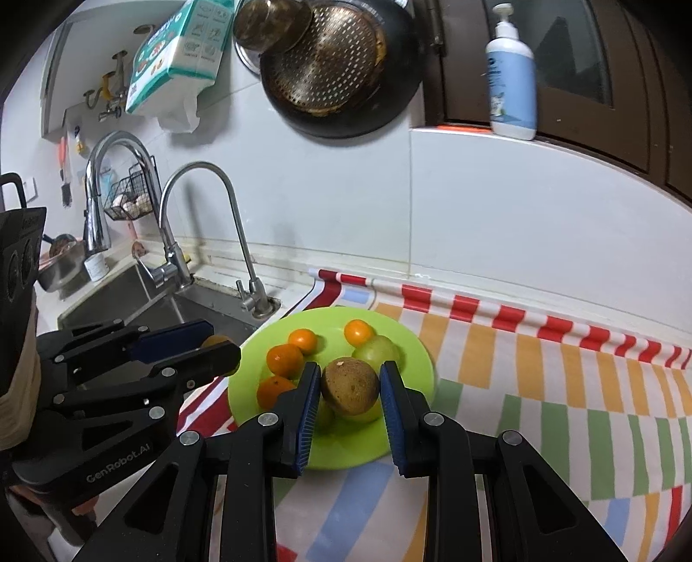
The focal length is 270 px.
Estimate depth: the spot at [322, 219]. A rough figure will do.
~40 centimetres.
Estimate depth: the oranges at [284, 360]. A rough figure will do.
~27 centimetres.
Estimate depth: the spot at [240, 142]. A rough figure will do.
~37 centimetres.
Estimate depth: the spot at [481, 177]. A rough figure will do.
~26 centimetres.
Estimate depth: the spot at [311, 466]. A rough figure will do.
~19 centimetres.
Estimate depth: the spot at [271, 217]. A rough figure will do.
~44 centimetres.
